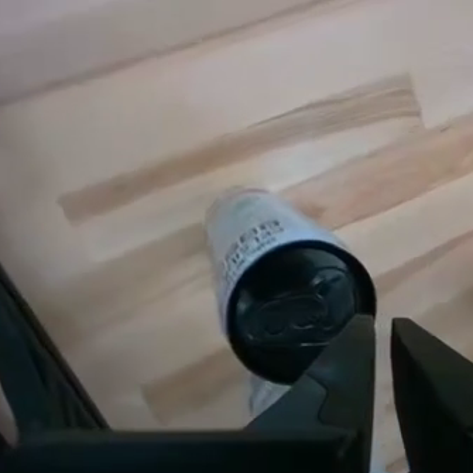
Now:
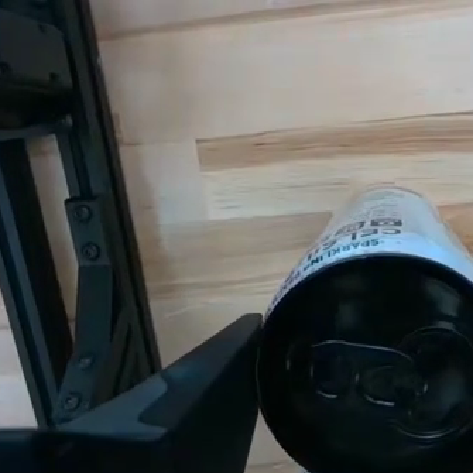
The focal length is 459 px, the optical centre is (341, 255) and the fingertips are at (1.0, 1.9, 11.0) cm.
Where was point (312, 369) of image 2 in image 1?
[262, 327]
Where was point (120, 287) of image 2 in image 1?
[36, 350]
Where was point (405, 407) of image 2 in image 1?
[319, 324]
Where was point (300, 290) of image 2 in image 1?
[241, 282]
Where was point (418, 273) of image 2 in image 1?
[299, 249]
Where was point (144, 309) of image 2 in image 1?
[62, 363]
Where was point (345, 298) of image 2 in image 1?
[266, 278]
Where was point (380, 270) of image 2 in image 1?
[279, 255]
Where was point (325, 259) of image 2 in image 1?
[248, 259]
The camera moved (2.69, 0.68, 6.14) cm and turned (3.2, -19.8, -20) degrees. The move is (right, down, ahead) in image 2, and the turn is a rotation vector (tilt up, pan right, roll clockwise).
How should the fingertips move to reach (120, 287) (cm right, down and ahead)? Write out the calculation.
Same point in image 1: (36, 350)
Lens distortion: small
Without the rotation = (36, 350) rotated by (-3.2, 19.8, 20) degrees = (209, 291)
Shift in x = 209 - 120 = 89 px
Pixels from centre = 209 - 341 = -132 px
Depth = (focal length * move right - pixels from centre * move ahead) / shift = (459 * 2.69 - (-132) * 6.14) / 89 = (1234.71 - (-810.48)) / 89 = 2045.19 / 89 = 23.0 cm
Right of the camera = (x - centre x) * depth / focal length = (120 - 341) * 23.0 / 459 = -11.1 cm
Down from the camera = (y - centre y) * depth / focal length = (287 - 255) * 23.0 / 459 = 1.6 cm
From the fingertips = (right, down, depth) - fingertips = (-11.1, 1.6, 23.0) - (1.0, 1.9, 11.0) = (-12.1, -0.3, 12.0) cm
If I closed now, would that point be between the fingertips? no
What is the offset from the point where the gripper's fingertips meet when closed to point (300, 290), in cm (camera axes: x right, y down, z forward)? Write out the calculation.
Same point in image 1: (241, 282)
Lens distortion: small
Without the rotation = (241, 282) rotated by (-3.2, 19.8, 20) degrees = (391, 299)
Shift in x = 391 - 300 = 91 px
Pixels from centre = 391 - 341 = 50 px
Depth = (focal length * move right - pixels from centre * move ahead) / shift = (459 * 2.69 - 50 * 6.14) / 91 = (1234.71 - 307) / 91 = 927.71 / 91 = 10.2 cm
Right of the camera = (x - centre x) * depth / focal length = (300 - 341) * 10.2 / 459 = -0.9 cm
Down from the camera = (y - centre y) * depth / focal length = (290 - 255) * 10.2 / 459 = 0.8 cm
From the fingertips = (right, down, depth) - fingertips = (-0.9, 0.8, 10.2) - (1.0, 1.9, 11.0) = (-1.9, -1.1, -0.8) cm
If I closed now, would that point be between the fingertips? maybe
